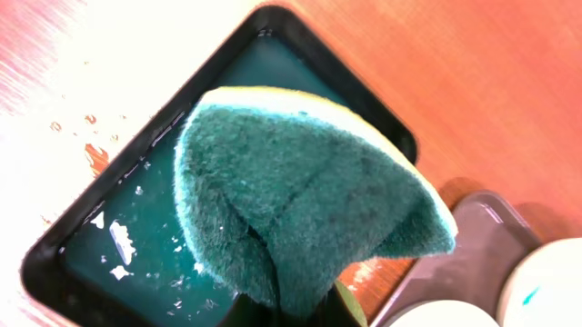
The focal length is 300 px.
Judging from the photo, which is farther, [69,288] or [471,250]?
[471,250]

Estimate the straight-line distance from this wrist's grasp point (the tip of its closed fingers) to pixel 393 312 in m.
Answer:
0.257

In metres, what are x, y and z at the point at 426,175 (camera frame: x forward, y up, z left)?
(0.313, -0.012, -0.144)

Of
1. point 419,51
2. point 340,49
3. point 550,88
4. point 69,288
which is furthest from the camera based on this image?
point 550,88

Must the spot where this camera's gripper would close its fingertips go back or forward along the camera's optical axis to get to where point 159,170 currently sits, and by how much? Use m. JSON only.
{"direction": "forward", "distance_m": 0.146}

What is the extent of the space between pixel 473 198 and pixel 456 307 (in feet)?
0.384

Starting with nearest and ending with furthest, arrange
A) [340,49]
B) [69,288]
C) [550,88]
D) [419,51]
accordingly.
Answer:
[69,288] → [340,49] → [419,51] → [550,88]

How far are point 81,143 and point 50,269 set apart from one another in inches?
3.71

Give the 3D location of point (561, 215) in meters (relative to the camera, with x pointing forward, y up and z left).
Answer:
(0.364, -0.064, -0.337)

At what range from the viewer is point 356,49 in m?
0.292

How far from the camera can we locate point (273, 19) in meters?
0.242

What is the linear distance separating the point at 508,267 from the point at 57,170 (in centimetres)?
46.0

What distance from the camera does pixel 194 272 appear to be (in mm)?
249

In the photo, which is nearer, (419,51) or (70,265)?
(70,265)

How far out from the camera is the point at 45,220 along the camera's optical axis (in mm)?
222

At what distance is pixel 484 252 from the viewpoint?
1.078 ft

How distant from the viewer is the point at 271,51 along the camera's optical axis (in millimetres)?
264

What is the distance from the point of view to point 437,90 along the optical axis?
316 millimetres

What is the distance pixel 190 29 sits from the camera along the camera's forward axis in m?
0.249

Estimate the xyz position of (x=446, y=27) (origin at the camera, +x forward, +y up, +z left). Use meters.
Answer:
(0.320, 0.150, -0.169)

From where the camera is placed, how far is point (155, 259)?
241 millimetres

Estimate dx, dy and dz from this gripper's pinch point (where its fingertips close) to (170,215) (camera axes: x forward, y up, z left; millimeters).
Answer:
(148, -9, 99)

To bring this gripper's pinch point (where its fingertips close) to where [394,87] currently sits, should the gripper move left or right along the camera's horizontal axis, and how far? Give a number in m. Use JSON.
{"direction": "right", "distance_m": 0.106}

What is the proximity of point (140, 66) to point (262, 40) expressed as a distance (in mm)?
104

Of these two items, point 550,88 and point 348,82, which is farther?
point 550,88

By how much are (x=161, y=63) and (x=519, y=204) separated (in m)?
0.414

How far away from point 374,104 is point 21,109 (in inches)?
10.89
